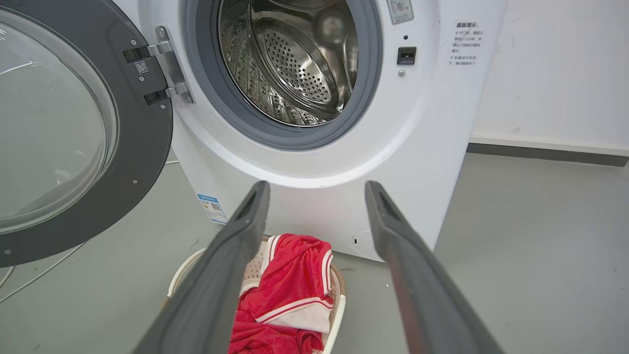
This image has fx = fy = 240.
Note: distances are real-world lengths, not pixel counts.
Between the spot at <375, 44> and the spot at <241, 136>, the distance is 0.313 metres.
The spot at <372, 109> has a depth from the camera of 0.377 metres.
In this image, the depth of the spot at <241, 136> is roughly 0.509 metres.
The camera sees the spot at <453, 76> at a depth of 0.296 metres.
The straight-line distance between the spot at <453, 76> and the spot at <222, 37> is 0.419 metres.
In the comparison between the spot at <114, 135> and the spot at <222, 37>, the closer to the camera is the spot at <114, 135>.
In camera coordinates, the spot at <375, 44> has a depth of 0.320 metres.
In camera coordinates, the spot at <131, 57> has a depth of 0.387 metres.
